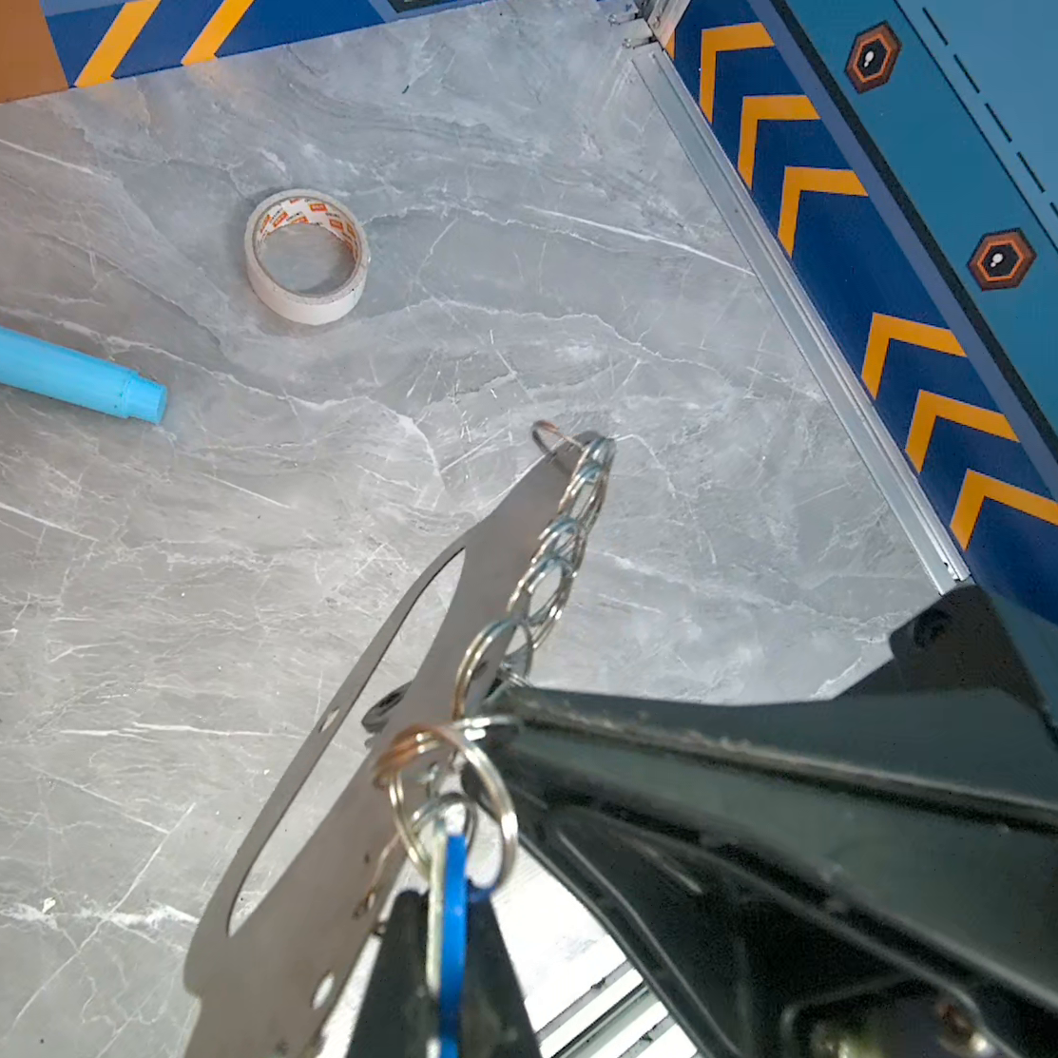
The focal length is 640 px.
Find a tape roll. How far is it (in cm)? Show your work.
Pixel: (297, 207)
Edges: (306, 189), (306, 323)
Size in the image = 323 - 189 = 134 px
True size ~ 10.2 cm
Depth = focal length * true size / size in the image = 640 * 10.2 / 134 = 48.7 cm
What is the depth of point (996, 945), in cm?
7.3
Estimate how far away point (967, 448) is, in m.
0.60
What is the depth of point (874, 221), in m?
0.60
